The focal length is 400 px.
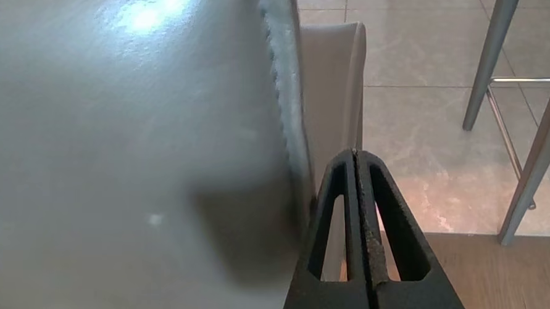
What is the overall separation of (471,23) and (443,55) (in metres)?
0.295

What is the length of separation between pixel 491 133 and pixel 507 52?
1.689ft

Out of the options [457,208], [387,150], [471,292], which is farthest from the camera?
[387,150]

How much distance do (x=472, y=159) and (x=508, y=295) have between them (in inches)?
16.45

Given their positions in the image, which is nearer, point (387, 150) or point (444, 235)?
point (444, 235)

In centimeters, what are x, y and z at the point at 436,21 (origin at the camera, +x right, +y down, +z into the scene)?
(69.9, -57.2, 168.3)

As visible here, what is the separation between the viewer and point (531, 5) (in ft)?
5.552

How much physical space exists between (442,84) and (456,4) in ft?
2.174

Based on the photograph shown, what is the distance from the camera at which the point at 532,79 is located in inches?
42.83

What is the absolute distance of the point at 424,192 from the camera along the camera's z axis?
1.026 meters

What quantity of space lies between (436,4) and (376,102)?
2.650 ft

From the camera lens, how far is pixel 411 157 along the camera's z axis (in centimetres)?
112.5

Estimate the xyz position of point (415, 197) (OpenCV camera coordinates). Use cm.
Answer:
(37.3, 11.3, 102.2)

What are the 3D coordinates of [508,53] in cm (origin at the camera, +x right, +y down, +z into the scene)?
(90.0, -38.9, 146.0)

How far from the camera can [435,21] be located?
1684 millimetres

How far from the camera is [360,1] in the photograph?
6.221ft

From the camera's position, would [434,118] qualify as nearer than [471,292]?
No

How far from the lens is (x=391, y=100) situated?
133.0 centimetres

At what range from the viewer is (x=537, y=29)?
1.552 m

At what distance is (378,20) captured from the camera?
1.747 m

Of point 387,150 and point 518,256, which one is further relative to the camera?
point 387,150

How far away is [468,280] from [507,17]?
0.638m

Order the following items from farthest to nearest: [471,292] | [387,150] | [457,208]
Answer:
1. [387,150]
2. [457,208]
3. [471,292]
